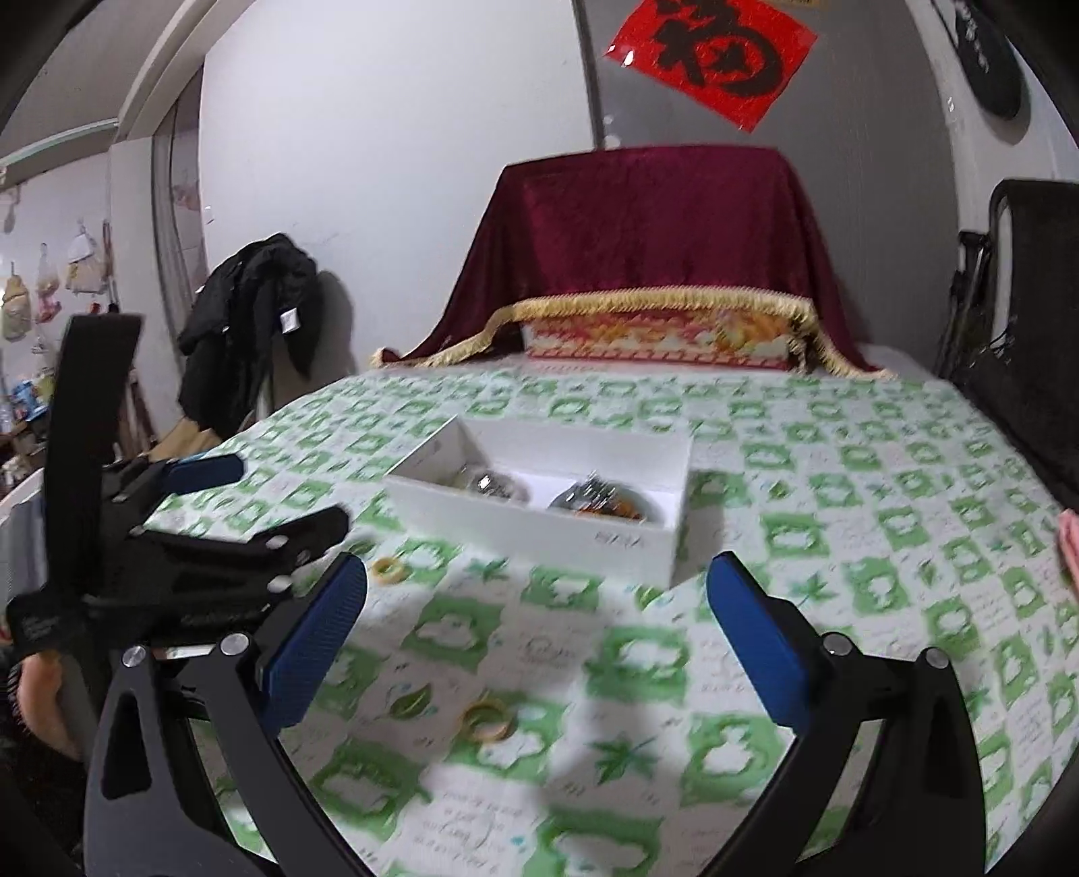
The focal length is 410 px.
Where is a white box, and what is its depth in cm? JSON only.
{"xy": [545, 458], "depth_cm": 31.3}
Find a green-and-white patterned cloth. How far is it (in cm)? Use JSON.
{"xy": [878, 506], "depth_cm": 22.2}
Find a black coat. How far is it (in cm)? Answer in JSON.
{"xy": [234, 321], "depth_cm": 82.1}
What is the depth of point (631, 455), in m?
0.280
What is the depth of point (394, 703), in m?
0.155
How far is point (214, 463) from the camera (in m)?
0.188
